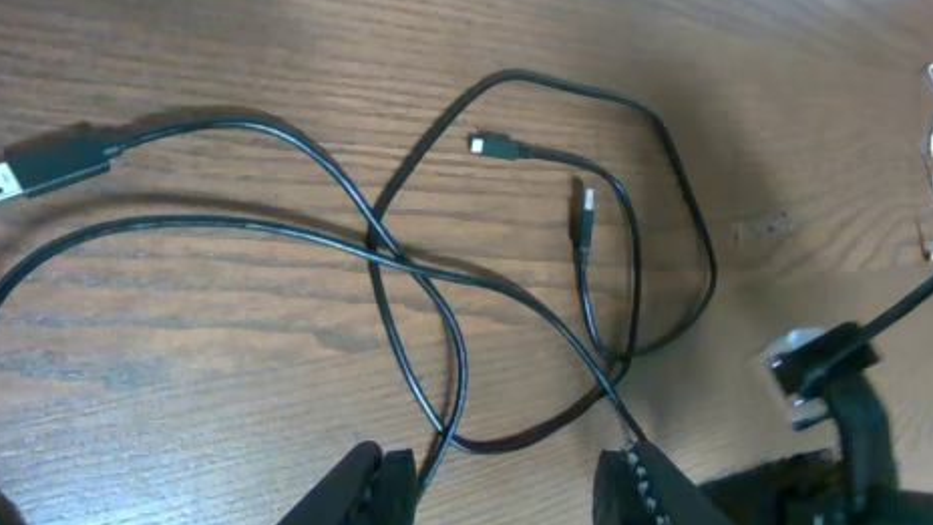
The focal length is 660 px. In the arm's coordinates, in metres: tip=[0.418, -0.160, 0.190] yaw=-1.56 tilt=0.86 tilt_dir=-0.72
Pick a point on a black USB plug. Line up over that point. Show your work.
Black USB plug: pixel (49, 163)
Going straight down, the gripper lands at: (188, 388)
Offset right in the picture ≈ -0.051 m
Offset up in the picture ≈ 0.079 m
Picture right, in the arm's axes = (cos(yaw), sin(yaw)) = (cos(-1.56), sin(-1.56)) = (0.011, -1.000)
Picture up, in the arm's axes = (-sin(yaw), cos(yaw)) = (1.000, 0.011)
Move = offset right × picture right + offset up × picture up = -0.051 × (0.011, -1.000) + 0.079 × (1.000, 0.011) = (0.078, 0.052) m
New position = tip + move = (0.418, -0.160) + (0.078, 0.052) = (0.496, -0.108) m
Distance to move = √(0.078² + 0.052²) = 0.094 m
Already lined up (within 0.02 m)? 0.094 ≥ 0.02, so no
